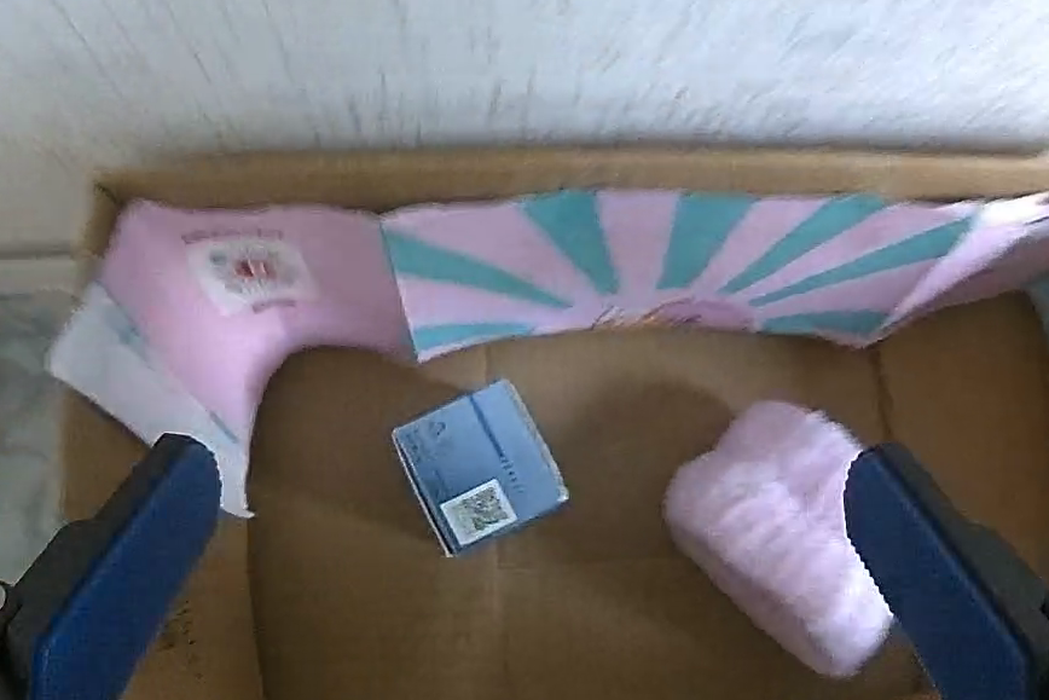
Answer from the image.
Input: In the real world, how wide is the small blue box at (481, 468)?
Output: My estimate is 4.2 cm.
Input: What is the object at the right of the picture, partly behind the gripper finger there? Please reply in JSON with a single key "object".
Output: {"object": "fluffy pale pink item"}
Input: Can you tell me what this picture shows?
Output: Two dark blue gripper fingers reach over an open cardboard box holding a small blue box and a fluffy pink item, with a pink and teal printed sheet along the box's back wall.
